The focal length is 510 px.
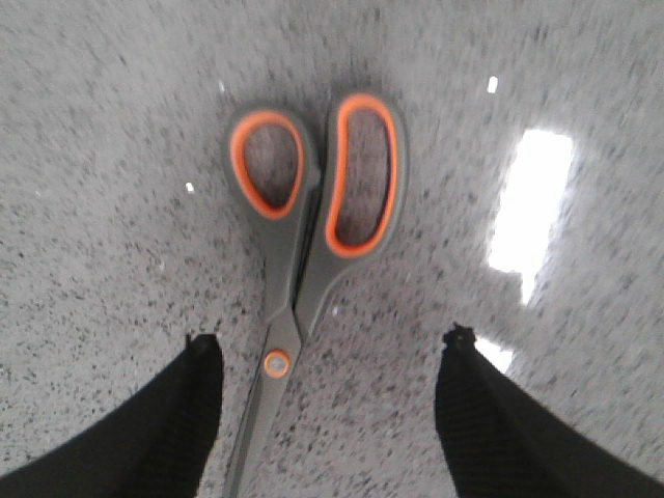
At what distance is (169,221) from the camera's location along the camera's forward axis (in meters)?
0.230

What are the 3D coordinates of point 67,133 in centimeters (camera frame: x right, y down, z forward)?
(-12.1, -4.3, 23.5)

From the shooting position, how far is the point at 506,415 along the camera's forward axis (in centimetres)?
8.2

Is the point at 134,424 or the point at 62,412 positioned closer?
the point at 134,424

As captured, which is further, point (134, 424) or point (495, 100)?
point (495, 100)

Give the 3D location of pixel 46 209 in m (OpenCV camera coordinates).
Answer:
(-0.133, -0.009, 0.240)

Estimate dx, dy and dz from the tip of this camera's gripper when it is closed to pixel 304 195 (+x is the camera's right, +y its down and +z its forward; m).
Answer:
(-0.011, -0.046, 0.091)

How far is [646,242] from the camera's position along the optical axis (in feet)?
0.648

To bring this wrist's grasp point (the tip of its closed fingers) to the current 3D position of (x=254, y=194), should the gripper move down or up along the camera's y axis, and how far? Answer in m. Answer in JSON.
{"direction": "up", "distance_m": 0.047}

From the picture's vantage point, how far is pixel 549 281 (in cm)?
20.4

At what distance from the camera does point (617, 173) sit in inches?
7.79

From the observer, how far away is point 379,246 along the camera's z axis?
8.04 inches

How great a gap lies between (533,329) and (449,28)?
125mm

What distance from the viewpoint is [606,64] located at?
0.197 m

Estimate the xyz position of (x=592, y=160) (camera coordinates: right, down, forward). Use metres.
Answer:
(0.100, -0.026, 0.199)

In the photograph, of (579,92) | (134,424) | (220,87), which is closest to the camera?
(134,424)

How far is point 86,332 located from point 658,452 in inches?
9.78

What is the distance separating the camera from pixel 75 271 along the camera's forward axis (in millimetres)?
240

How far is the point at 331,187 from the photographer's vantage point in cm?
20.7

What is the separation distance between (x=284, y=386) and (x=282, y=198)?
8.1cm

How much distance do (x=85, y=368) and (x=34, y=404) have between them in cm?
3.4

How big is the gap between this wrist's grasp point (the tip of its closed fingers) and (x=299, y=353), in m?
0.105

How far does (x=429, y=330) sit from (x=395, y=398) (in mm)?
33

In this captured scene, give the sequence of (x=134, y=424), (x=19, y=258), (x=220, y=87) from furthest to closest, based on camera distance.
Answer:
1. (x=19, y=258)
2. (x=220, y=87)
3. (x=134, y=424)

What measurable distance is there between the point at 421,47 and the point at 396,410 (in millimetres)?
151

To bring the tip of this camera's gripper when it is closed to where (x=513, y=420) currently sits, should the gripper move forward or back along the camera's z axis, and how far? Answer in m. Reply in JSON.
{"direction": "back", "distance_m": 0.035}

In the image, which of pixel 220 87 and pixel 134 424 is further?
pixel 220 87
